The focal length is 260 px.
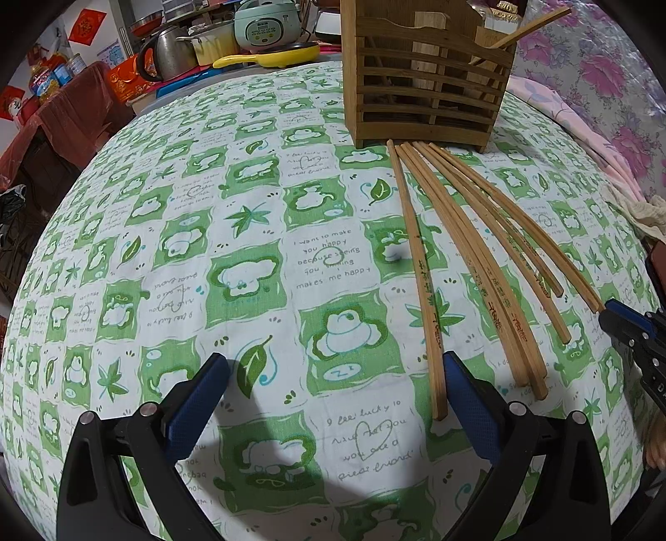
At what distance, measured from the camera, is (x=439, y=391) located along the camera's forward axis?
102 millimetres

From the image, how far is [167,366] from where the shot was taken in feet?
0.352

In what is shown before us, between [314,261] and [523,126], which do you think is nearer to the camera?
[314,261]

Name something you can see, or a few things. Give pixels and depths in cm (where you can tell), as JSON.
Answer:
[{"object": "yellow pan", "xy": [274, 56]}, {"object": "slatted wooden utensil holder", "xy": [424, 75], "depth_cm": 14.3}, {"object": "rice cooker", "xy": [266, 21]}]

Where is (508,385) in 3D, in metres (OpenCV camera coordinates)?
(0.090, 0.052, 0.102)

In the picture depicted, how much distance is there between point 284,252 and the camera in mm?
142

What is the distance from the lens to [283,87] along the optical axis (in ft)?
0.987

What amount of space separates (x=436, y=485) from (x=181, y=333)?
0.146 metres

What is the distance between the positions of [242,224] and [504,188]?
21.3cm

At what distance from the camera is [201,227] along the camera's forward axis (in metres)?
0.154

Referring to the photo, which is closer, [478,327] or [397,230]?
[478,327]

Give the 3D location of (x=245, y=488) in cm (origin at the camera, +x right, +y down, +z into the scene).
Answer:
(-3.9, 9.0, 8.0)

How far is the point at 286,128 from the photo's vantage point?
0.221 meters

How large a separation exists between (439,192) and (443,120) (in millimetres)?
87

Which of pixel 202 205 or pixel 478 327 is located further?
pixel 202 205

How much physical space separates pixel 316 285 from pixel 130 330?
118 millimetres

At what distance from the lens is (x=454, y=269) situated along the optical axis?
0.449 ft

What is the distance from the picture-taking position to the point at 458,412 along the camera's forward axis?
0.283 ft
